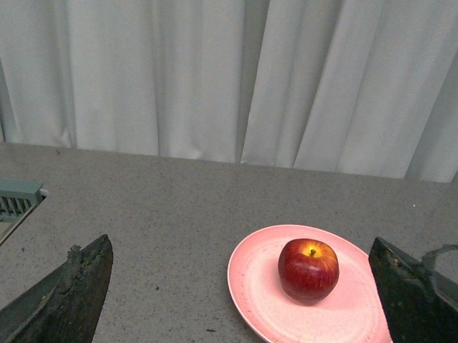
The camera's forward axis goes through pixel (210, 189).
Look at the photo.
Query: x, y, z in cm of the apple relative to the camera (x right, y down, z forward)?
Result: (12.1, 9.1, 38.3)
